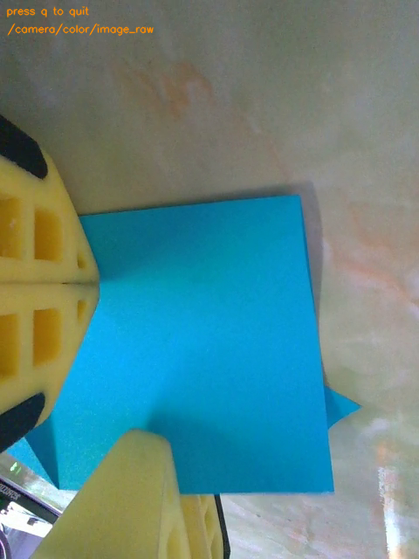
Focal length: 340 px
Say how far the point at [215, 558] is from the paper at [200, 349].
0.092 m
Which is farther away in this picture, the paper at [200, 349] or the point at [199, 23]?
the paper at [200, 349]
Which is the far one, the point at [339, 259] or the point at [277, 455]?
the point at [277, 455]
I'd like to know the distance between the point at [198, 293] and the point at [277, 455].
0.052 m
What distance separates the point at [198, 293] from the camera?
0.080 m
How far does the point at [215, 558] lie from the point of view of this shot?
0.124 m
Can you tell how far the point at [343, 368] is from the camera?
0.091 m
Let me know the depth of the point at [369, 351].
0.085 m
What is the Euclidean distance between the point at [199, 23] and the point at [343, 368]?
0.083 m
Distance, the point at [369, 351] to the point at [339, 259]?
0.030 m
